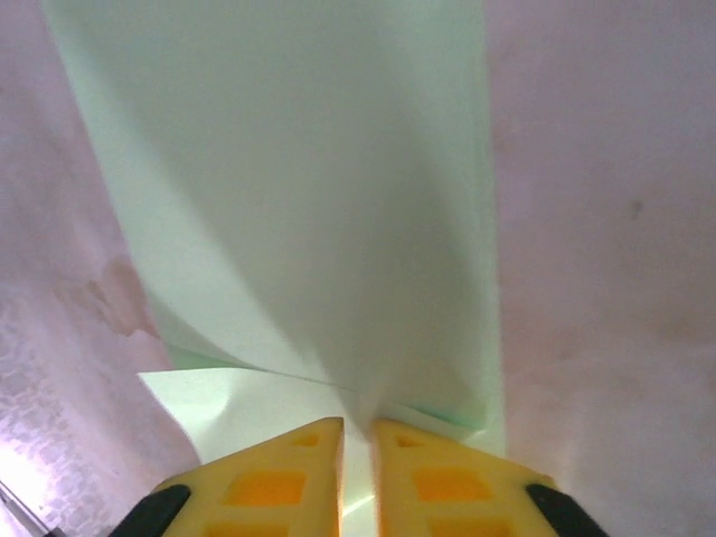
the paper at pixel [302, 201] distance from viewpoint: 8.1 centimetres
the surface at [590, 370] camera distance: 6.2 centimetres
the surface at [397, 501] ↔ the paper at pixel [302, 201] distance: 5.2 centimetres
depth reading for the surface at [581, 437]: 6.6 centimetres
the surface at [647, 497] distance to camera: 6.4 centimetres
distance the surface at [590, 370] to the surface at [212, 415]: 11.1 centimetres
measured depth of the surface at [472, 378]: 7.4 centimetres
